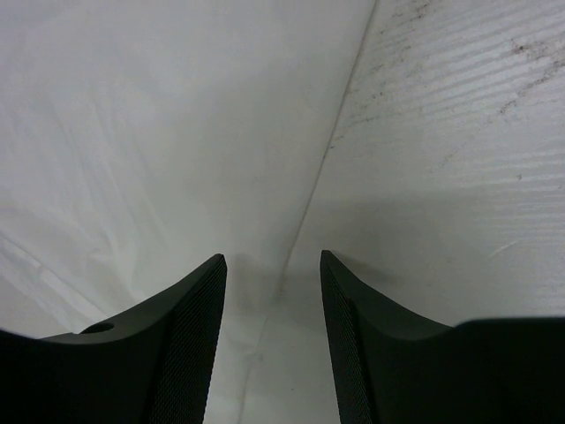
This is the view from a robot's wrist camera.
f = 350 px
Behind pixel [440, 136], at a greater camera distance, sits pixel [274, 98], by 3 centimetres.
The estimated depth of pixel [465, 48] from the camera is 12 centimetres.
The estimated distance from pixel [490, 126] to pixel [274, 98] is 8 centimetres.
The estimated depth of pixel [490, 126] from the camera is 12 centimetres.
